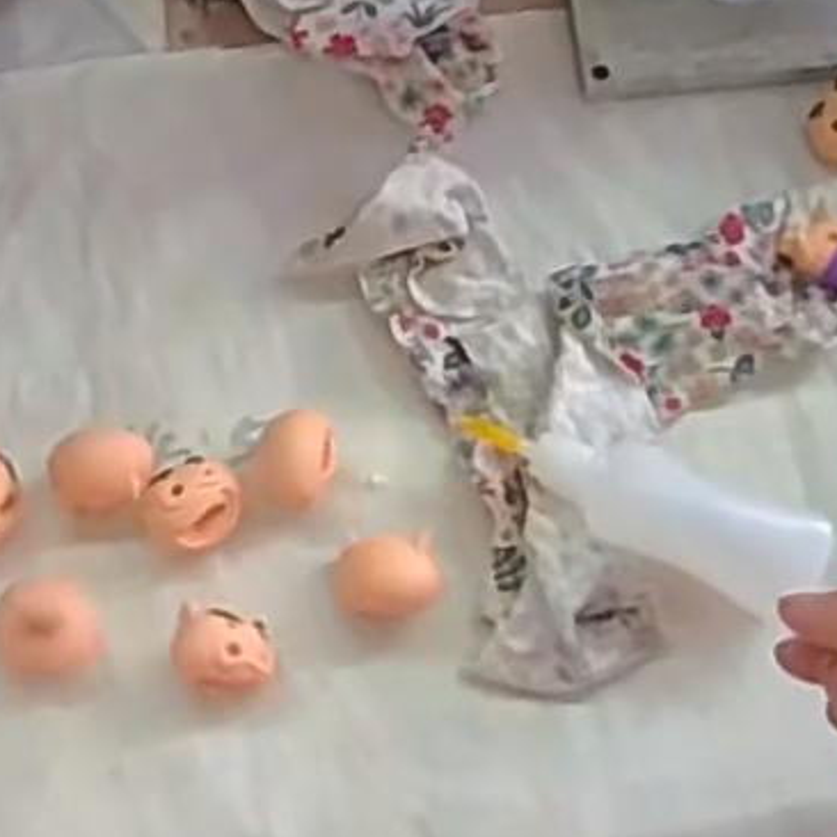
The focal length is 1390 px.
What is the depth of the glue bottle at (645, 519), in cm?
38.9
